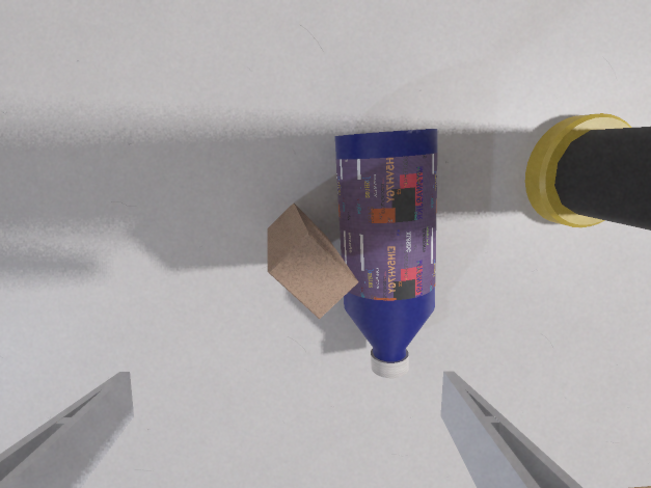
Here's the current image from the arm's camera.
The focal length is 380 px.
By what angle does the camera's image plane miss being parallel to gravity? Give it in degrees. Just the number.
73

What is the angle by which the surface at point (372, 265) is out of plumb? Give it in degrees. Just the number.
55

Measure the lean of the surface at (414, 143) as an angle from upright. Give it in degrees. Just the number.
76

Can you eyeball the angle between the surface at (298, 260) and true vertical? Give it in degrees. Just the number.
90

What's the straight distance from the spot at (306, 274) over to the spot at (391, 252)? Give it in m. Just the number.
0.073

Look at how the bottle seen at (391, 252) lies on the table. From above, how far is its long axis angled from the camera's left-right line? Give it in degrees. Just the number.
86

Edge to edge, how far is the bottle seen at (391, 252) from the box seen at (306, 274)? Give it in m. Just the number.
0.005

